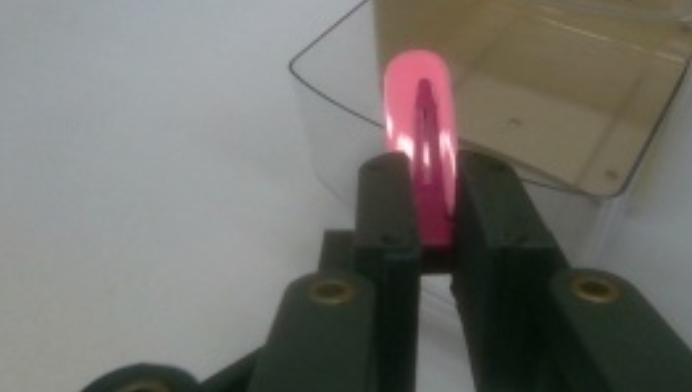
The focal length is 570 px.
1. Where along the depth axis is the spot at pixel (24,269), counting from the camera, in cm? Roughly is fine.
About 27cm.
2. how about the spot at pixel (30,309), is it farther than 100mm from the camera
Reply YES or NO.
YES.
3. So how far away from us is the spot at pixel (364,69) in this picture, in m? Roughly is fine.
About 0.25m.
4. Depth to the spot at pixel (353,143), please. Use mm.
About 201mm.
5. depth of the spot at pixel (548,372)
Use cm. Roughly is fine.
About 7cm.
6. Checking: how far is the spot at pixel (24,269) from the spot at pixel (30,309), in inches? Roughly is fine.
About 1in.
